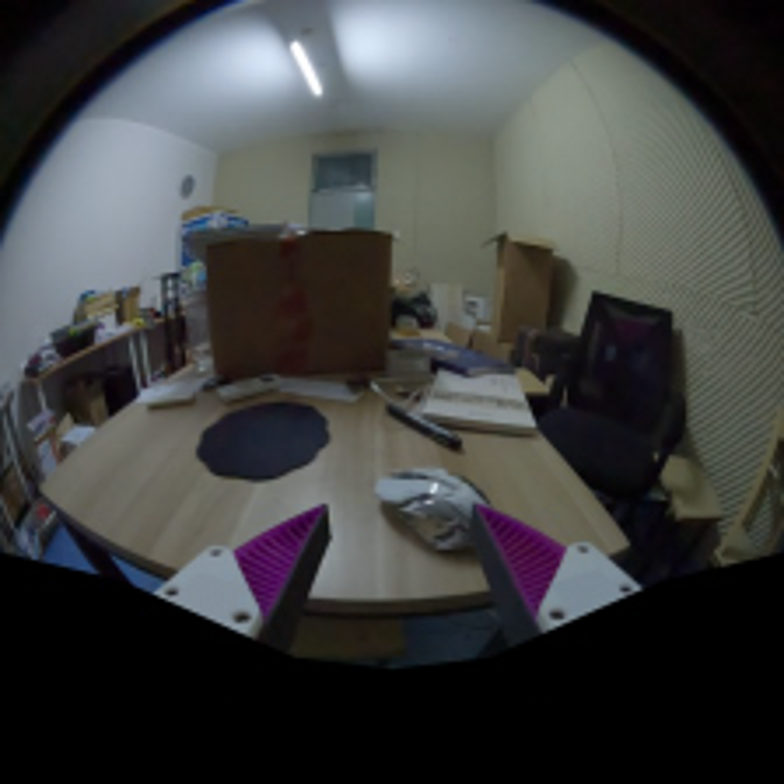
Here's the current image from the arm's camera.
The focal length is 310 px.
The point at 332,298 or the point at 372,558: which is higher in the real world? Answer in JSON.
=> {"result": "point at 332,298"}
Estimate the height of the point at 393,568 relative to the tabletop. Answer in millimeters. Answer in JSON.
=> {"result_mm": 0}
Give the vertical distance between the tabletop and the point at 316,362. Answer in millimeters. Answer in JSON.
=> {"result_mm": 23}
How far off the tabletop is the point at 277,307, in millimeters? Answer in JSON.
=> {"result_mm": 151}
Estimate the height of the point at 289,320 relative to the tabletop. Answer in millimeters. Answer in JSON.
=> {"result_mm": 123}
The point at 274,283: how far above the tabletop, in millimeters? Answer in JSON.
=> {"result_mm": 205}
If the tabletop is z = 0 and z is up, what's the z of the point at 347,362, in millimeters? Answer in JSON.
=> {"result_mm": 19}
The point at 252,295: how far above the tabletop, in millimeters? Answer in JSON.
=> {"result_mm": 183}
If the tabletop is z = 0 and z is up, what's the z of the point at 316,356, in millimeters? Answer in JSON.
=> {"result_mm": 37}
